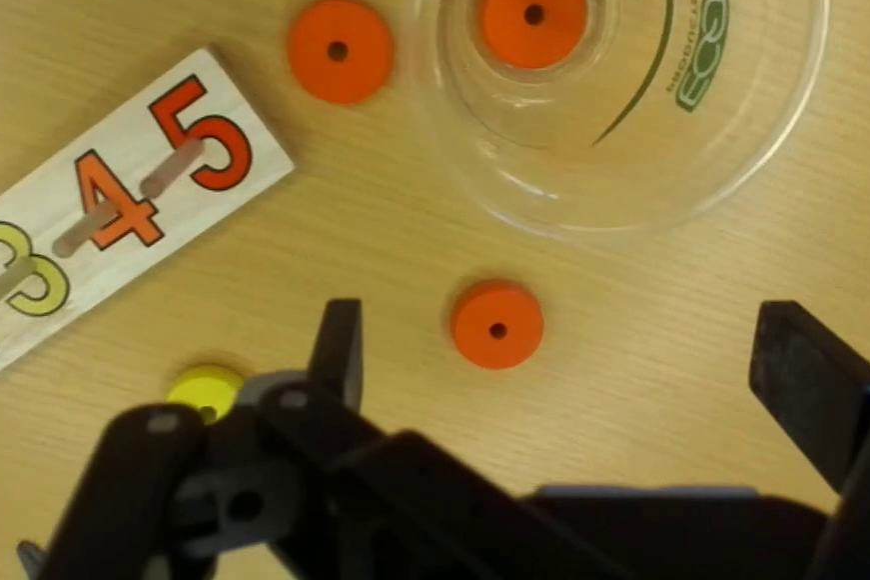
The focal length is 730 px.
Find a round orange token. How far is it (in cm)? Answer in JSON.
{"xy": [496, 316], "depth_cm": 29.5}
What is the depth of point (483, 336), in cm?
29.8
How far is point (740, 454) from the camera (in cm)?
32.8
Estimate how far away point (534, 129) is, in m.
0.28
